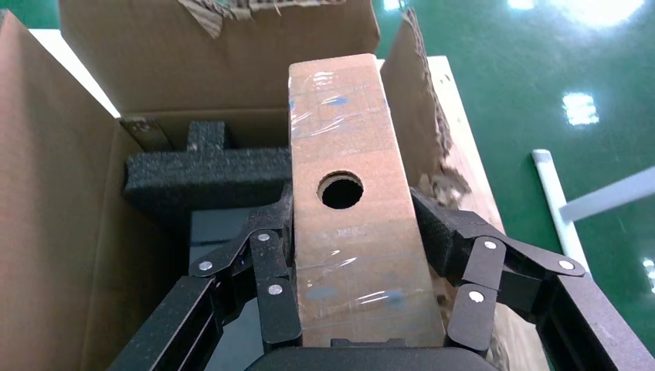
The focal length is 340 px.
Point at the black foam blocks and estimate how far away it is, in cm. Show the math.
Location: (201, 175)
Opposite edges: (129, 201), (273, 147)
Apparent size = √((273 − 129)² + (201 − 147)²) = 154 px
Physical size ≈ 17.2 cm
Distance = focal length × physical size / apparent size = 340 × 17.2 / 154 = 38.0 cm
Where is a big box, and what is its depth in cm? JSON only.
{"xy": [47, 193], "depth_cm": 25.8}
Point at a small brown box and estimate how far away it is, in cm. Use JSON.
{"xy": [351, 233], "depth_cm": 13.6}
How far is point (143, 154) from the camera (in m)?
0.367
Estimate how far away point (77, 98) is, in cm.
30.0
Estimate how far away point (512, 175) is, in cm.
126.9
